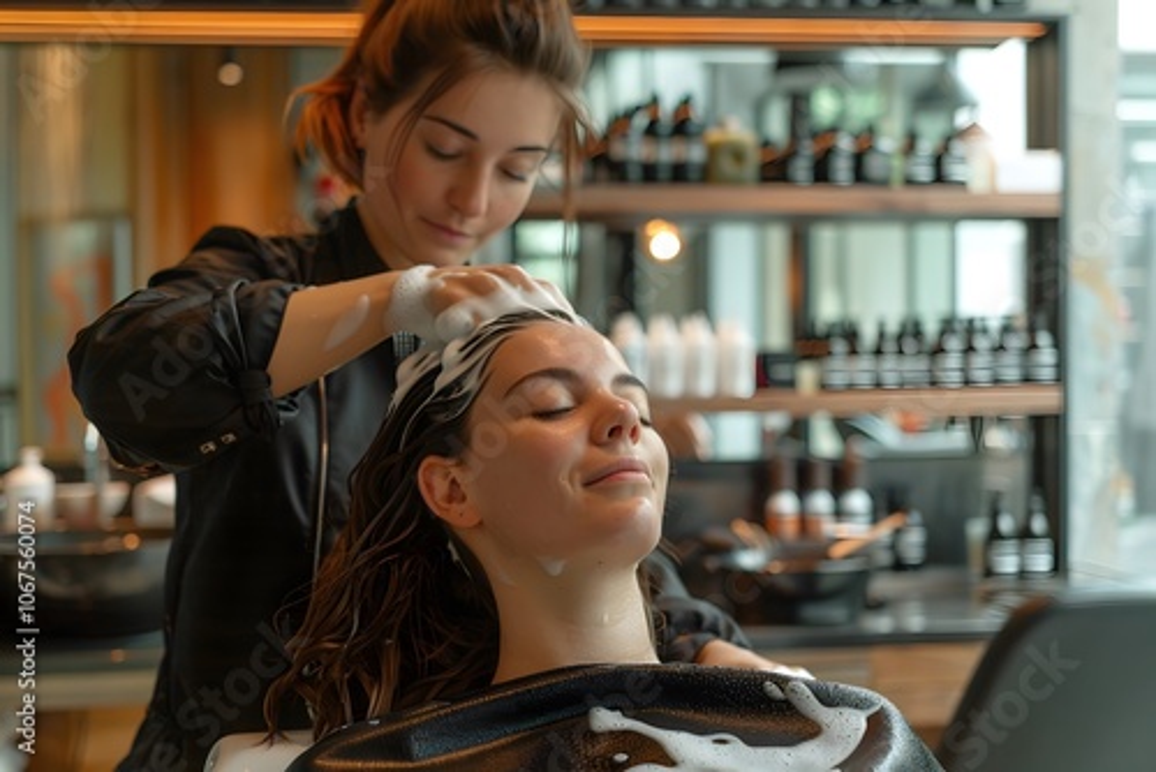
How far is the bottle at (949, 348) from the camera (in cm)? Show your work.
Opposite edges: (947, 318), (947, 387)
Actual span ~ 18.0 cm
Span in pixels = 387 - 318 = 69 px
Focal length ~ 1540 px
Depth = focal length * actual span / span in pixels = 1540 * 18.0 / 69 = 401.7 cm
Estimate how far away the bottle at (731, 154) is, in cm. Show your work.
Opposite edges: (731, 117), (731, 183)
Actual span ~ 16.6 cm
Span in pixels = 183 - 117 = 66 px
Depth = focal length * actual span / span in pixels = 1540 * 16.6 / 66 = 387.3 cm
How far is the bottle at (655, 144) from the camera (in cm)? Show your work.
Opposite edges: (653, 95), (657, 182)
Actual span ~ 21.9 cm
Span in pixels = sqrt((657 - 653)**2 + (182 - 95)**2) = 87 px
Depth = focal length * actual span / span in pixels = 1540 * 21.9 / 87 = 387.7 cm
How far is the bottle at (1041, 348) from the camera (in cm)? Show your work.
Opposite edges: (1041, 313), (1041, 383)
Actual span ~ 17.9 cm
Span in pixels = 383 - 313 = 70 px
Depth = focal length * actual span / span in pixels = 1540 * 17.9 / 70 = 393.8 cm
